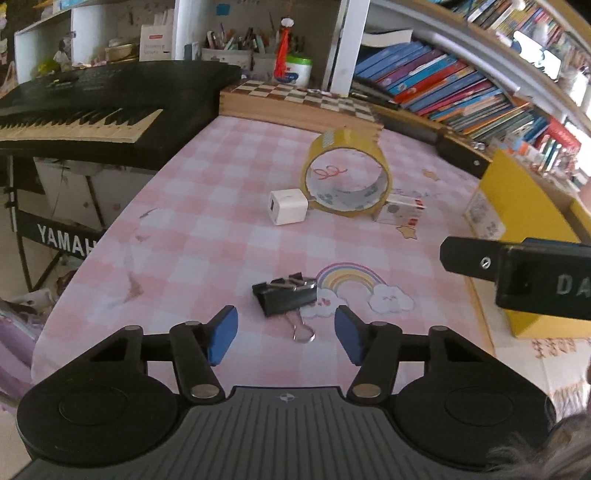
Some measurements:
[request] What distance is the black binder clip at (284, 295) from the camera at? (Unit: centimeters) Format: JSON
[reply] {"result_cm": 18.7}
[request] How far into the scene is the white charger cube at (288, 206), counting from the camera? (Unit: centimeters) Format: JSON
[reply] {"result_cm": 24.8}
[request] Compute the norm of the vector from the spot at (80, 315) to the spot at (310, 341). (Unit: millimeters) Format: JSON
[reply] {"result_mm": 173}
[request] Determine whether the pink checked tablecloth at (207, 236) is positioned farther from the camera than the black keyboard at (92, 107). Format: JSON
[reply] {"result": false}
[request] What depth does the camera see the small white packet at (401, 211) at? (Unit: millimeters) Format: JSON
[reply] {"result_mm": 283}
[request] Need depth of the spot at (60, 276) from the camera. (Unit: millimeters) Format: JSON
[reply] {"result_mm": 839}
